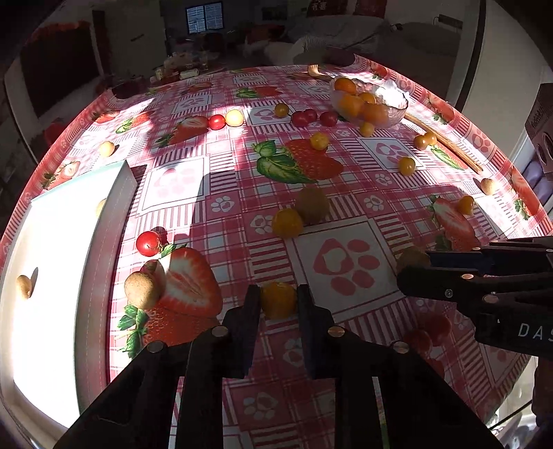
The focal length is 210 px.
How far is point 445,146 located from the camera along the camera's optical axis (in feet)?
0.831

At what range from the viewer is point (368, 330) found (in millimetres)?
114

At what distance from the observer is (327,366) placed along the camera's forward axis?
0.064 metres

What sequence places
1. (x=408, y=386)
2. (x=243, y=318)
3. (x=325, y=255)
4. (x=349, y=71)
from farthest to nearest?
(x=349, y=71) > (x=325, y=255) > (x=243, y=318) > (x=408, y=386)

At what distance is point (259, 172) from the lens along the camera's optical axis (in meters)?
0.193

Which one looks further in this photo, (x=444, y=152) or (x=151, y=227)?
(x=444, y=152)

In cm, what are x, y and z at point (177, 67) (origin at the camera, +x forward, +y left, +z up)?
(123.8, 86.5, 144.5)

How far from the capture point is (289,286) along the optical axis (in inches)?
4.69

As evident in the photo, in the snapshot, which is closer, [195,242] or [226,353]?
[226,353]

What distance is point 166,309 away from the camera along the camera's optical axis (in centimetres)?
12.0

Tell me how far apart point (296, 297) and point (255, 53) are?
331.3 cm

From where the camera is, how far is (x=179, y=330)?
0.113 meters

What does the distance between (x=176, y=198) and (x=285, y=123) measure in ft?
0.560

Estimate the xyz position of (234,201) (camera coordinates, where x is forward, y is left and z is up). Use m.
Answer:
(0.172, 0.037, 0.028)

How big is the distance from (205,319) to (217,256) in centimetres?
4.4

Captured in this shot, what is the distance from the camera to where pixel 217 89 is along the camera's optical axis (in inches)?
14.23

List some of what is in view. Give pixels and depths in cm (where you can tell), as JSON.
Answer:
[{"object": "white tray", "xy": [51, 275]}, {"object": "small orange fruit", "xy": [279, 300], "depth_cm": 11.2}, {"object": "red tomato", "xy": [148, 243], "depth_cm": 13.2}, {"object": "wooden stick", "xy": [446, 144], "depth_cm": 24.9}, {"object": "small brown fruit", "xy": [25, 285]}, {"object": "glass bowl", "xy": [394, 100]}]

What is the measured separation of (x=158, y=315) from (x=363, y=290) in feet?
0.446
